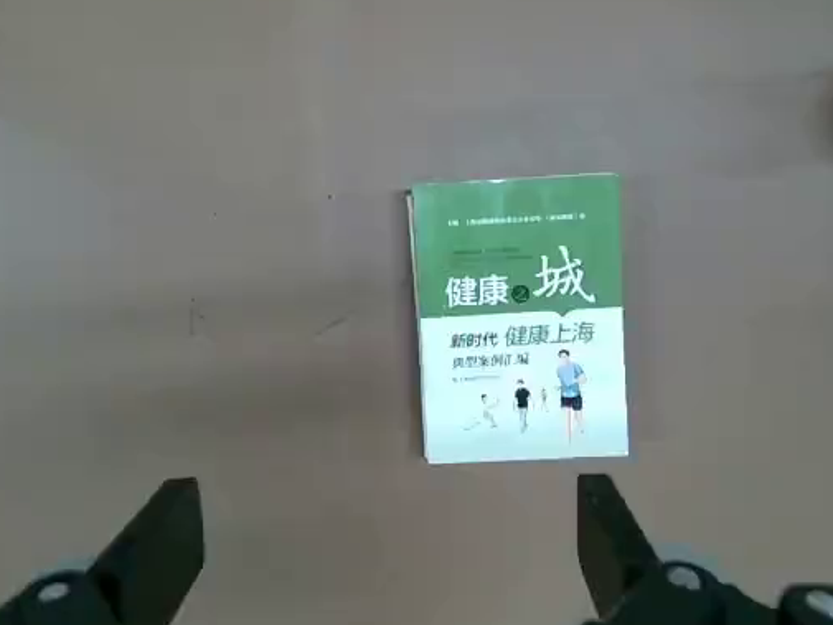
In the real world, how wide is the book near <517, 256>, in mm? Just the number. 174
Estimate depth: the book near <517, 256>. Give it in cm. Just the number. 53.8
